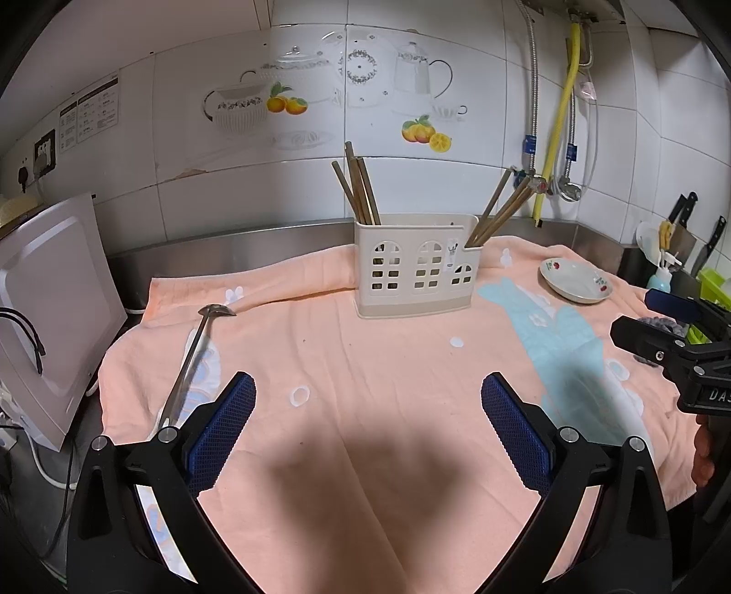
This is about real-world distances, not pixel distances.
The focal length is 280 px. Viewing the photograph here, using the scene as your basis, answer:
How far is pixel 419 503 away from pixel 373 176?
0.47m

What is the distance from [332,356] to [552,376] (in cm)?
29.3

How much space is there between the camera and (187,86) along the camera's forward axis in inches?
11.15

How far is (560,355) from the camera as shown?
33.7cm

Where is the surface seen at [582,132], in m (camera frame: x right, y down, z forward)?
(0.563, -0.427, 0.482)

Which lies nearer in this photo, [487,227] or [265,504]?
[265,504]

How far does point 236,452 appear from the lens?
0.705 feet

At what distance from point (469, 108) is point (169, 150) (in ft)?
1.76

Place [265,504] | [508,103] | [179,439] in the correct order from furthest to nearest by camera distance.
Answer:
[508,103] → [265,504] → [179,439]

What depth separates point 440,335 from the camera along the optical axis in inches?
15.28

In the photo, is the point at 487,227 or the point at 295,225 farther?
the point at 295,225

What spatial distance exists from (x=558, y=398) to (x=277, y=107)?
57.0cm

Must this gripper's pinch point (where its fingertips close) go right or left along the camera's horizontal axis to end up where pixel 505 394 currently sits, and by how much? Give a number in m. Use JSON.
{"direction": "right", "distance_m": 0.050}

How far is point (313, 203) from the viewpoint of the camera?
1.480ft

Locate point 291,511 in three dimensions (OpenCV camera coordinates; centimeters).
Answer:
(-6.3, 17.6, 17.4)

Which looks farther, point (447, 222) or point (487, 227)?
point (447, 222)

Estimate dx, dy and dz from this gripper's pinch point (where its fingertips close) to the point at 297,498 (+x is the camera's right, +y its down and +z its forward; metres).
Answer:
(-0.059, 0.135, 0.054)

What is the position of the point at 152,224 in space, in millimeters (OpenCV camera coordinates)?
(-382, -126, 379)

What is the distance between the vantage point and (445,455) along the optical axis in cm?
22.6

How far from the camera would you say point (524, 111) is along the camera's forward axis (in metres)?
0.44

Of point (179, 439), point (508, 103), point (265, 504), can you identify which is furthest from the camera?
point (508, 103)

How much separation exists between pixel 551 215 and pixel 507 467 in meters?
0.63

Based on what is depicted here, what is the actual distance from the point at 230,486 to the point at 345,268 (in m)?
0.36

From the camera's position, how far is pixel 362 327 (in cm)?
39.8

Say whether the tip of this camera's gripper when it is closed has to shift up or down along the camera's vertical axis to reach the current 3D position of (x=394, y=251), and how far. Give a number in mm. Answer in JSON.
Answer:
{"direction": "up", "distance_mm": 94}

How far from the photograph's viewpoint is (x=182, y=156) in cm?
34.4

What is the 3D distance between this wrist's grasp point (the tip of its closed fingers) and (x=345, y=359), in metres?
0.21
